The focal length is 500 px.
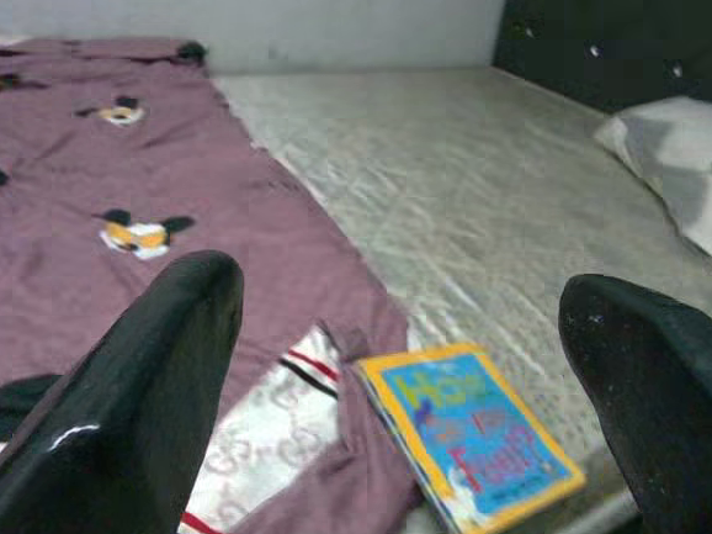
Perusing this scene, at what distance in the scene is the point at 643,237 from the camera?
2.844ft

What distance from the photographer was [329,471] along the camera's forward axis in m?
0.396

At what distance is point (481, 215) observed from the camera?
874 mm

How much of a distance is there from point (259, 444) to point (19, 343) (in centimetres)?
28.8

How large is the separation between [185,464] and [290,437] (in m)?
0.371

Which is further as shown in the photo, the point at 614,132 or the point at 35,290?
the point at 614,132

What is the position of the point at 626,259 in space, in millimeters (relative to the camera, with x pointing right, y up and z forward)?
(443, 12, 800)

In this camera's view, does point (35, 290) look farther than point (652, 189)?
No

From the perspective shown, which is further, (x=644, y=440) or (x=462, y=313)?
(x=462, y=313)

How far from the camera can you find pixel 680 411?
0.215ft

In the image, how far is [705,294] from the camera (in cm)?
73.8

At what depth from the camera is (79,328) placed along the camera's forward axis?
0.539 m

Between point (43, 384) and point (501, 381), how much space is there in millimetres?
455

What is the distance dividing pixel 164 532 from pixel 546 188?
1.034 m

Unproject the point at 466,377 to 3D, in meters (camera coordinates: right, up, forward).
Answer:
(0.116, -0.116, 0.522)

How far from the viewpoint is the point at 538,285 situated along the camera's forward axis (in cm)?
71.5

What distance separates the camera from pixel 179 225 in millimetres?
721

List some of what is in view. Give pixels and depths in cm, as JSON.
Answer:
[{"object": "book", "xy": [471, 435], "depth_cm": 46.0}]
